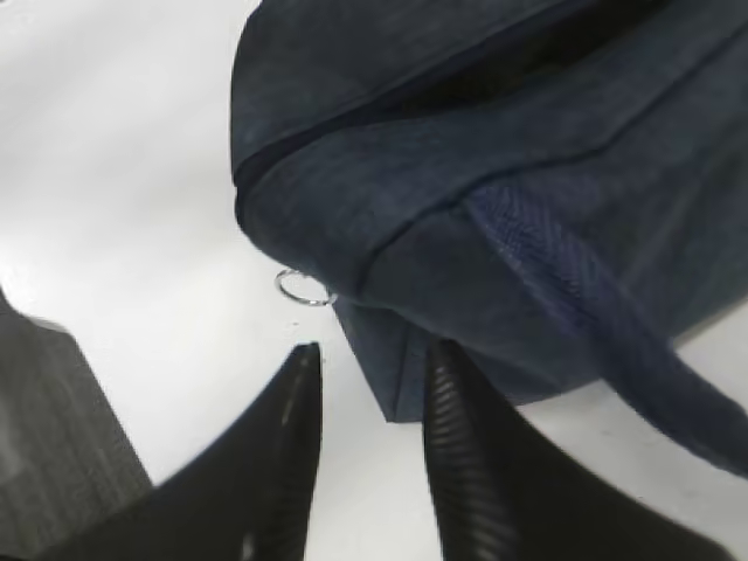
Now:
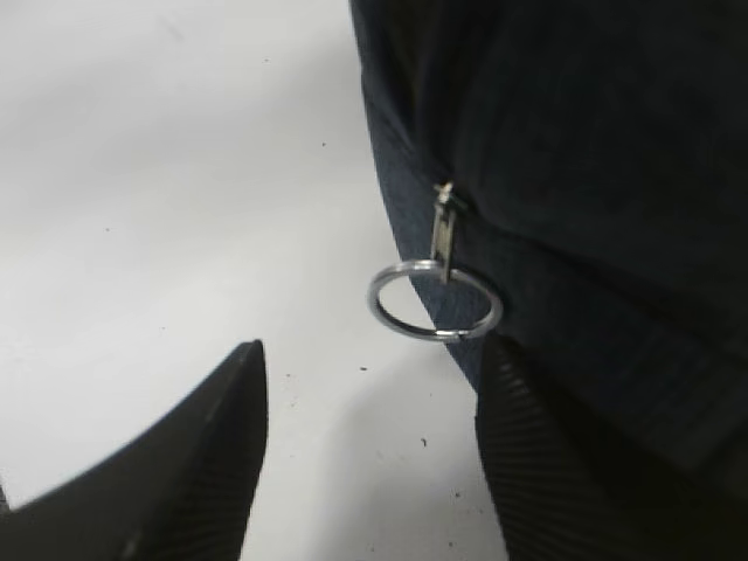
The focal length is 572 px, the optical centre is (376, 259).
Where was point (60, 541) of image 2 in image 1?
on the gripper
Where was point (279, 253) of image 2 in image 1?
[251, 255]
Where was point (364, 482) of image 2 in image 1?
hidden
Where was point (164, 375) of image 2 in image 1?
[183, 328]
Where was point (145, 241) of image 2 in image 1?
[171, 247]
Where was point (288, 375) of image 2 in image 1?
[252, 327]
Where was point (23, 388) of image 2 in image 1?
[103, 335]
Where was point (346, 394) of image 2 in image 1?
[283, 337]
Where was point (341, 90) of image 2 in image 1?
hidden
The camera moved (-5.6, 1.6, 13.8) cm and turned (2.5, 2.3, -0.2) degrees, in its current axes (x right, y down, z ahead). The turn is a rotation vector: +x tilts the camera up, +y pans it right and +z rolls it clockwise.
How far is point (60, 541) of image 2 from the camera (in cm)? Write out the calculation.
Match in image 1: it moves with the camera, so can't triangulate
Depth ≈ 5.8 cm
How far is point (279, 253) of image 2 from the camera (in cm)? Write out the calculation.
Match in image 1: (251, 255)
Lens distortion: small
Without the rotation = (251, 255) rotated by (-2.5, -2.3, 0.2) degrees = (227, 280)
Shift in x = 227 − 279 = -52 px
Pixels from centre = 227 − 376 = -149 px
Depth = (focal length × move right − pixels from centre × move ahead) / shift = (572 × (-5.6) − (-149) × 13.8) / (-52) = (-3203.2 − (-2056.2)) / (-52) = -1147 / (-52) = 22.1 cm
